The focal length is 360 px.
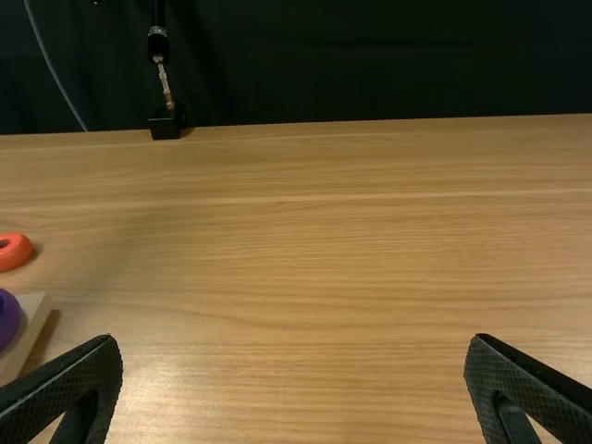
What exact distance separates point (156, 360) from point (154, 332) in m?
0.026

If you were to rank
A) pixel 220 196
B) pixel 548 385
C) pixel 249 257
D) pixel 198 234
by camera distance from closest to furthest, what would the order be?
pixel 548 385 < pixel 249 257 < pixel 198 234 < pixel 220 196

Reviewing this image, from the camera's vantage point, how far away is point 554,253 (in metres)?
0.323

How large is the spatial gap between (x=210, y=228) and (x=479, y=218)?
0.924ft

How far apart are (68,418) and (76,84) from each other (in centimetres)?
79.1

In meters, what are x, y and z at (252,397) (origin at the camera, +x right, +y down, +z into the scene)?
(-0.025, 0.113, 0.233)

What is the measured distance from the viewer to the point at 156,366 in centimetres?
25.5

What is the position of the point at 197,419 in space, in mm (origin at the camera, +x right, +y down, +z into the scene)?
(-58, 123, 224)

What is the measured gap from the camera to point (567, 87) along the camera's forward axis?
2.059ft

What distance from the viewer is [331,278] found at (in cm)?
31.4

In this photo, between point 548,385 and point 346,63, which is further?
point 346,63

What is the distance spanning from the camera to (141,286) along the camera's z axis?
12.59 inches

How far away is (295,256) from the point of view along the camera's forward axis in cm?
33.9

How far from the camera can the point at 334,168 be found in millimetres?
472

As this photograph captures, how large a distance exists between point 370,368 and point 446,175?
0.950 feet

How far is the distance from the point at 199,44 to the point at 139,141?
0.713 ft

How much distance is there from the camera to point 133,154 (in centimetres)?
54.1

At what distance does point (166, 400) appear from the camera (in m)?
0.234

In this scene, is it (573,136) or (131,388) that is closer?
(131,388)

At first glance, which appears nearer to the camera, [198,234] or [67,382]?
[67,382]

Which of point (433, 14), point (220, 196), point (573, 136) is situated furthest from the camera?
point (433, 14)

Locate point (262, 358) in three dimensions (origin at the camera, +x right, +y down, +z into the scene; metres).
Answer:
(-0.020, 0.096, 0.255)

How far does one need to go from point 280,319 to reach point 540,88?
2.147 ft
